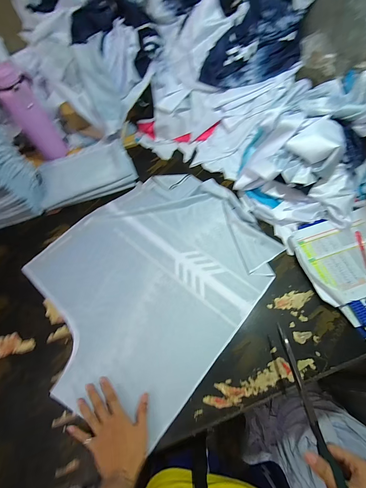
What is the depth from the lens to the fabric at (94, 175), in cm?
77.2
